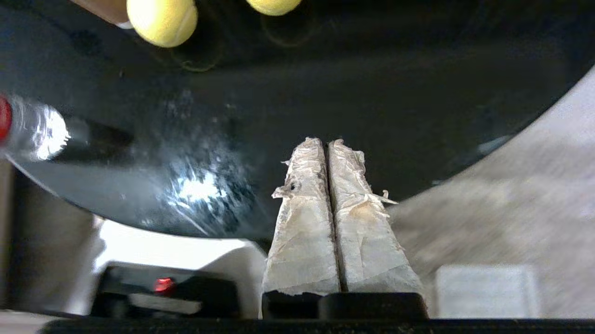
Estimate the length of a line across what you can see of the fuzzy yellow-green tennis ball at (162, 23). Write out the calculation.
True size ≈ 6.5 cm
Edges: (131, 23), (196, 23)
Size in pixels = 196 − 131 = 65 px
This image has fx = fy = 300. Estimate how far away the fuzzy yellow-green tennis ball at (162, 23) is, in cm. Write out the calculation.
Distance = focal length × true size / size in pixels = 300 × 6.5 / 65 = 30.0 cm
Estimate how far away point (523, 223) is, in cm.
61.7
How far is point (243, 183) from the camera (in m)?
0.317
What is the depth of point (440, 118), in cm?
28.5
